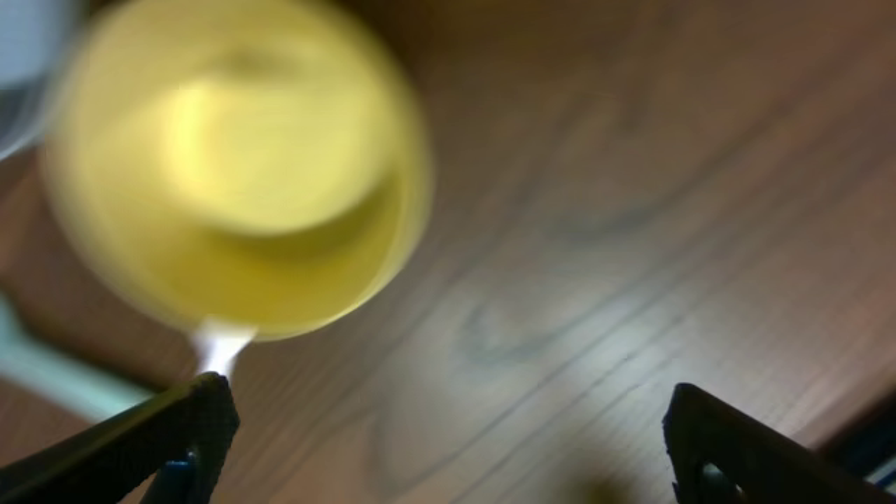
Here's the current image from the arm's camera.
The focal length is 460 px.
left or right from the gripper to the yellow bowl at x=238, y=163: Left.
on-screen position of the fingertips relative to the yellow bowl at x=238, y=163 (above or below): Below.
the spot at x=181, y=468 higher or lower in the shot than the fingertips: Lower.
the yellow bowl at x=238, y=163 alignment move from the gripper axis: Left: 3.5 inches, then up: 0.9 inches.
